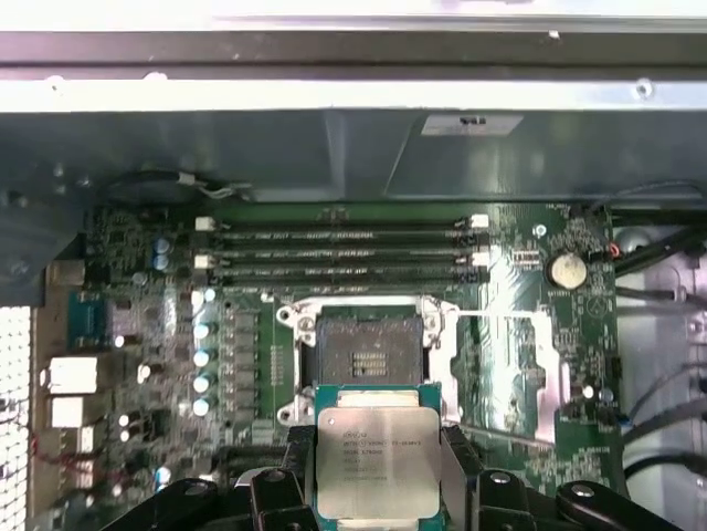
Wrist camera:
Q1. Which one is closer up, the surface at (x=656, y=475) or the surface at (x=390, y=454)? Tell me briefly.
A1. Looks like the surface at (x=390, y=454).

Q2. Which one is closer up, the cpu near (x=376, y=456) or the open black socket near (x=367, y=354)? Tell me briefly.
A2. Looks like the cpu.

Q3. Which one is closer up, the surface at (x=689, y=489) or the surface at (x=454, y=35)? Tell me briefly.
A3. Looks like the surface at (x=454, y=35).

Q4. Let me know the depth of the surface at (x=642, y=443). Tell me briefly.
A4. Close to 260 mm.

